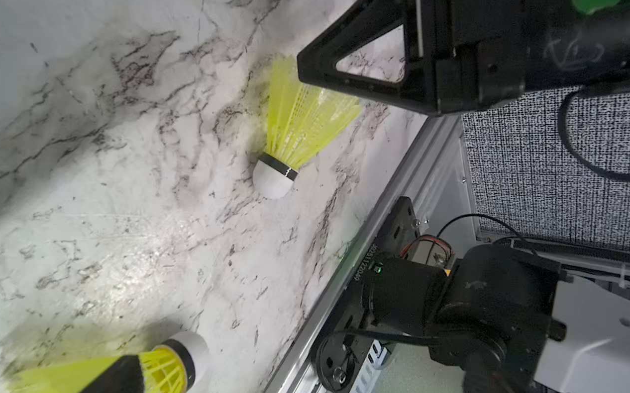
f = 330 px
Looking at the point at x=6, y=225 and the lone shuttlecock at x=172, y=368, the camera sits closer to the point at x=6, y=225.
